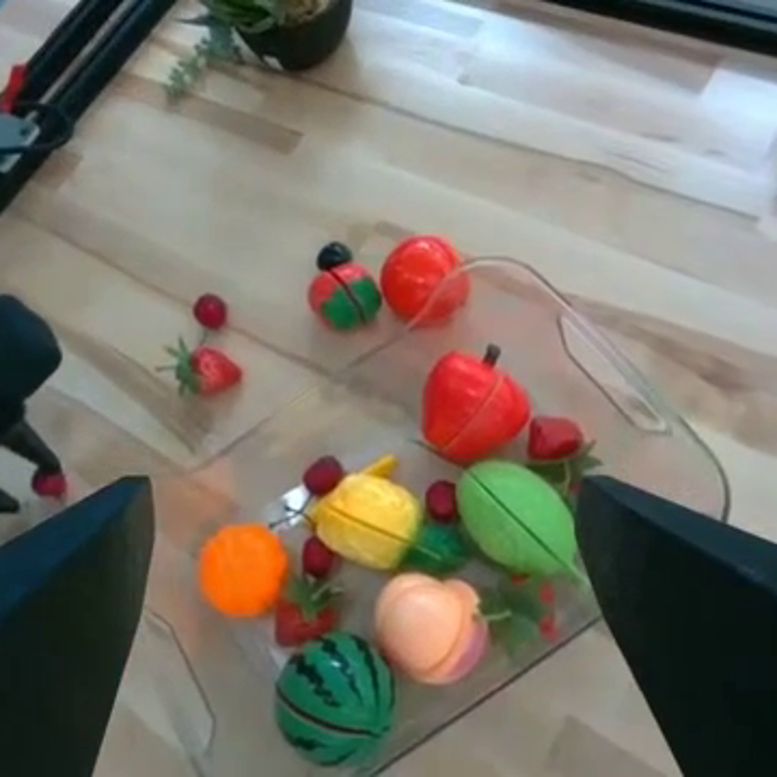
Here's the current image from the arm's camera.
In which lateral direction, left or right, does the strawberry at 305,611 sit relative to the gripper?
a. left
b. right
a. left
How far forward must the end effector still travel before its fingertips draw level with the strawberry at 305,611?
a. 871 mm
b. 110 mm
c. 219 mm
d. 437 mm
c. 219 mm
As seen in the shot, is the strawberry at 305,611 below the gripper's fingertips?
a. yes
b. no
a. yes
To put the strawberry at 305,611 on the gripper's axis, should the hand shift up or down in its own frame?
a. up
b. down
b. down
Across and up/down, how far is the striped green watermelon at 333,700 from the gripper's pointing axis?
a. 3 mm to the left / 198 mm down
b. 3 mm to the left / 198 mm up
a. 3 mm to the left / 198 mm down
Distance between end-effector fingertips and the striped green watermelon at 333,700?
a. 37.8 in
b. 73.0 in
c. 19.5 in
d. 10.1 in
d. 10.1 in
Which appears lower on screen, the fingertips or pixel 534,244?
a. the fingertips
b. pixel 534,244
a. the fingertips
